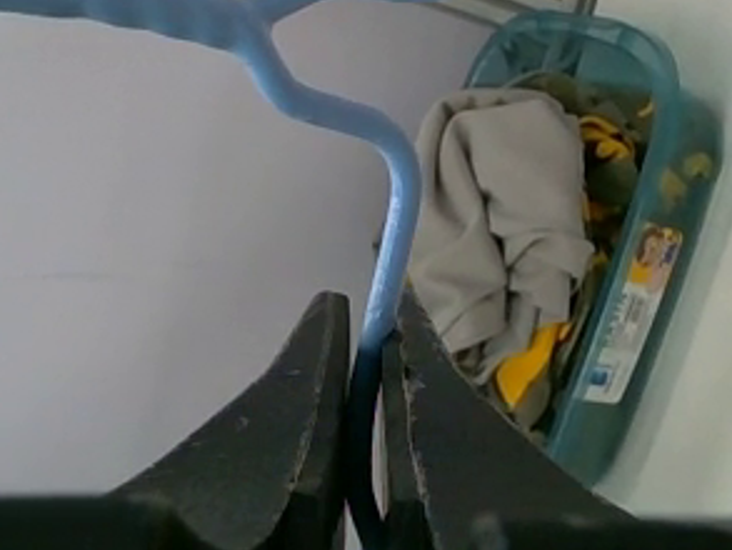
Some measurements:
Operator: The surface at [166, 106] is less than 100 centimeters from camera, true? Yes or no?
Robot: Yes.
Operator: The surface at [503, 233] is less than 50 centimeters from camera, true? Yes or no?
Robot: No.
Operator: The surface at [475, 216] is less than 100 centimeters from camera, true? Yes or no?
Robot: Yes.
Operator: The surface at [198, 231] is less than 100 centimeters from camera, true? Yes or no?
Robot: Yes.
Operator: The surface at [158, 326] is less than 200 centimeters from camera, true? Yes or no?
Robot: Yes.
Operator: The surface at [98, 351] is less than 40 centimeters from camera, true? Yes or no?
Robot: No.
